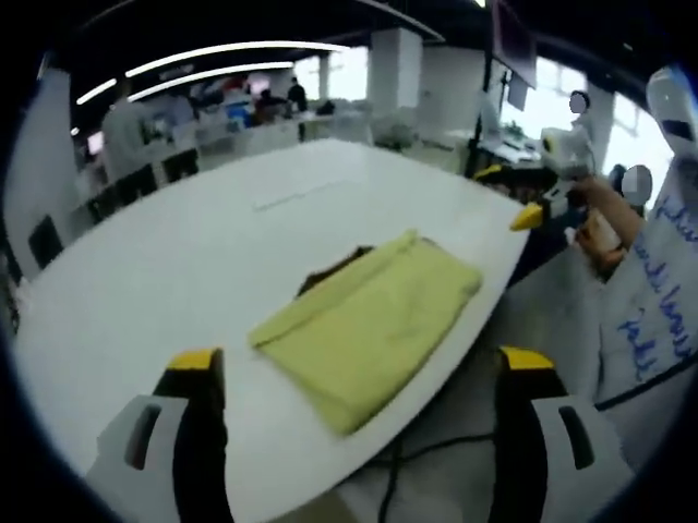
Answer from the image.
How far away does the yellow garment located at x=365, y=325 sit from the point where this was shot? 0.309 m
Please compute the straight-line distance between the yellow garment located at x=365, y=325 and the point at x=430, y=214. 0.388 m
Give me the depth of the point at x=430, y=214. 0.583 m
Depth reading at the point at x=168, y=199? 0.645 m
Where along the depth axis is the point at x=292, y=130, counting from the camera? 2.266 m
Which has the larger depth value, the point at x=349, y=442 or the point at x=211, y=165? the point at x=211, y=165
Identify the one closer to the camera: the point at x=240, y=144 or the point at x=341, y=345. the point at x=341, y=345
